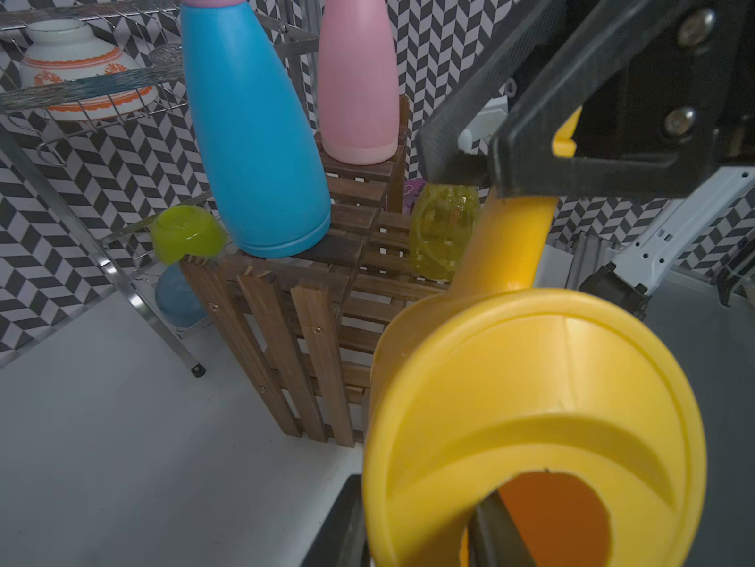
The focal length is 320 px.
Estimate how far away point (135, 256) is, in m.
0.584
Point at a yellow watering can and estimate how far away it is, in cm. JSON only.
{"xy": [529, 393], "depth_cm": 7.3}
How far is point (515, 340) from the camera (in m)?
0.073
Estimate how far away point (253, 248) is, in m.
0.240
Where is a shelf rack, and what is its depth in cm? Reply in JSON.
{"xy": [304, 314], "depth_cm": 22.0}
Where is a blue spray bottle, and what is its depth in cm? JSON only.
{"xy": [255, 147], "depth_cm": 19.6}
